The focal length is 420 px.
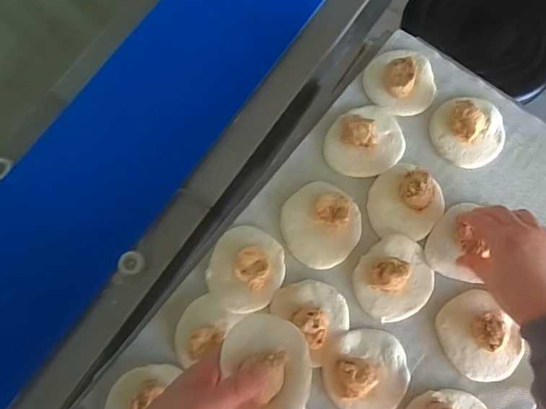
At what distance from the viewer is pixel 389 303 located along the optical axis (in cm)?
46.1

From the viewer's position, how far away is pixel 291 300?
478 millimetres

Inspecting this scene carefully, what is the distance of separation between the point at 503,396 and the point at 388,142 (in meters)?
0.31

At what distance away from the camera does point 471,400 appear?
1.404 feet

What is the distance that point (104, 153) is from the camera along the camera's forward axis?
67.8 centimetres

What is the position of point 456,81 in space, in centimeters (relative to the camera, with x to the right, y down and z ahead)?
(23.5, -15.8, 51.4)

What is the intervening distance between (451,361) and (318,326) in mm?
154

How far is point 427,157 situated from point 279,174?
0.18 meters

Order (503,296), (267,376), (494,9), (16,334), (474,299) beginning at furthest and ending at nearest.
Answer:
(494,9), (16,334), (474,299), (503,296), (267,376)

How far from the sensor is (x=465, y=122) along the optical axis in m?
0.47

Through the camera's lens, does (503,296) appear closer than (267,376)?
No

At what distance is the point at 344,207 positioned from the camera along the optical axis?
1.535 ft

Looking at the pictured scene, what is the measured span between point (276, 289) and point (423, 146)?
0.25m

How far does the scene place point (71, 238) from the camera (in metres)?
0.67

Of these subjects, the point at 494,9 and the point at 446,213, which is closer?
the point at 446,213

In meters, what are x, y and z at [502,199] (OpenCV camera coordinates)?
(0.279, -0.006, 0.479)

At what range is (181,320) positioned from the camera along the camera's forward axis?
48.9 cm

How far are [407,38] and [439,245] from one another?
0.914ft

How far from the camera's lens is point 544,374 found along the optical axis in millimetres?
313

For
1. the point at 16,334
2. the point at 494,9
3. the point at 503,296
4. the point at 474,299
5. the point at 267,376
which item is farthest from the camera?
the point at 494,9

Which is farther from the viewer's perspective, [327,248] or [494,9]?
[494,9]

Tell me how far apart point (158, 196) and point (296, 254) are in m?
0.34

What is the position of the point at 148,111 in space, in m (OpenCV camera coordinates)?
(-0.193, -0.147, 0.695)
